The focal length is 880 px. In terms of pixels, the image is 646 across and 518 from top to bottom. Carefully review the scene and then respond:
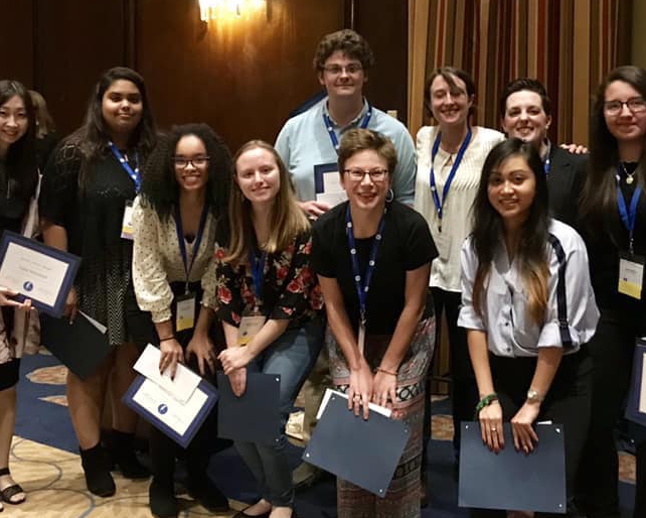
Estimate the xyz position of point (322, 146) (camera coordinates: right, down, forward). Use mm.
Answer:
(-1, -417, 3250)

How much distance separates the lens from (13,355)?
3207 mm

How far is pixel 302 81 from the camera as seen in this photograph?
5.11 meters

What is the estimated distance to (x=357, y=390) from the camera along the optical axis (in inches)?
107

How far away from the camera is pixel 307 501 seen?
331cm

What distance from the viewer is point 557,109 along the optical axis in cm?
406

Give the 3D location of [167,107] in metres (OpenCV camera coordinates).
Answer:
(-1.01, -0.99, 5.77)

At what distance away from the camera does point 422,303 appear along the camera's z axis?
108 inches

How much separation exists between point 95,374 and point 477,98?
224 centimetres

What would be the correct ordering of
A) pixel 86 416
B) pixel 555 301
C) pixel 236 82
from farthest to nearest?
pixel 236 82 → pixel 86 416 → pixel 555 301

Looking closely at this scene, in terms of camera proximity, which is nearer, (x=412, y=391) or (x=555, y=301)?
(x=555, y=301)

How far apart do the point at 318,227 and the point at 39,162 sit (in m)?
1.30

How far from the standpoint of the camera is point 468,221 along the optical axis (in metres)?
3.10

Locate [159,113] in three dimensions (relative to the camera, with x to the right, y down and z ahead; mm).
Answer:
(-1072, -958, 5824)

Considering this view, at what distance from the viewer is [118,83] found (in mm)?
3150

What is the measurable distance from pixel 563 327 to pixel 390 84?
108 inches

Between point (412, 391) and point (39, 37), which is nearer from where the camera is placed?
point (412, 391)

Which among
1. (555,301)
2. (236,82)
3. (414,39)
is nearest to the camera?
(555,301)

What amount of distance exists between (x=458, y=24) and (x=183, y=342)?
2209mm

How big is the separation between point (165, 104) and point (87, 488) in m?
3.00

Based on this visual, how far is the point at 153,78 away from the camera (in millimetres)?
5808

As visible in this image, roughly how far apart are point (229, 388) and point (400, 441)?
65 cm

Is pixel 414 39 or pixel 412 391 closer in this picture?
pixel 412 391
